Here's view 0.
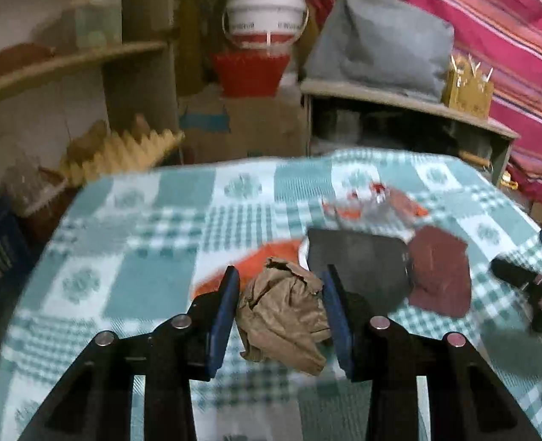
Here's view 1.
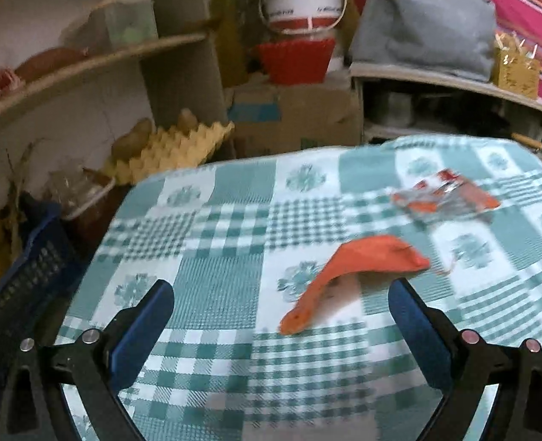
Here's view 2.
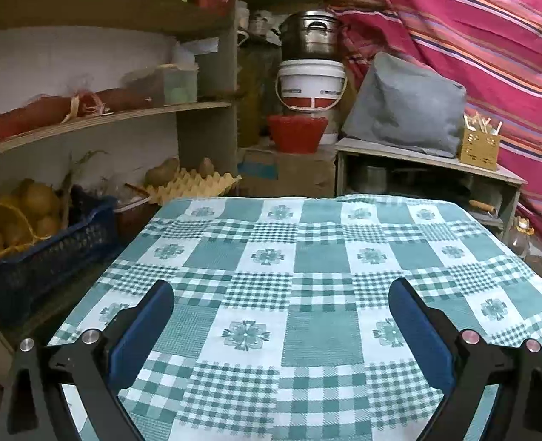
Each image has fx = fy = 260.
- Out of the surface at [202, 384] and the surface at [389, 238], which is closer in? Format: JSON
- {"answer": "surface at [202, 384]"}
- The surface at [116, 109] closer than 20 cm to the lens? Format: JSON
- {"answer": false}
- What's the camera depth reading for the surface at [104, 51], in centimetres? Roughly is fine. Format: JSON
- {"answer_cm": 53}
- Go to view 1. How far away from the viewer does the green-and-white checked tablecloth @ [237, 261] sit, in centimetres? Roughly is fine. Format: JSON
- {"answer_cm": 24}
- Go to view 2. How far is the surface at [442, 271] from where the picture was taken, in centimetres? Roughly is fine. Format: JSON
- {"answer_cm": 33}
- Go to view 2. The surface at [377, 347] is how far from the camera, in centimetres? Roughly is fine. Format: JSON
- {"answer_cm": 23}
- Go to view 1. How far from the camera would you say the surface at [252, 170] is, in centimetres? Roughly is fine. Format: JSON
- {"answer_cm": 34}
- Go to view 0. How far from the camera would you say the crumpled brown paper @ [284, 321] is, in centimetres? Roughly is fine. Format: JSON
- {"answer_cm": 10}
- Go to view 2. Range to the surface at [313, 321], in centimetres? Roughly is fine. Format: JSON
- {"answer_cm": 28}
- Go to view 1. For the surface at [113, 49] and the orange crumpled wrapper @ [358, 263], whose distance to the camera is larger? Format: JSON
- {"answer": "surface at [113, 49]"}
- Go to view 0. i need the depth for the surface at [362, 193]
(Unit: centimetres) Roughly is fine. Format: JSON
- {"answer_cm": 30}
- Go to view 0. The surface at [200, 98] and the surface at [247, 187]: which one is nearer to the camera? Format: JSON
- {"answer": "surface at [247, 187]"}
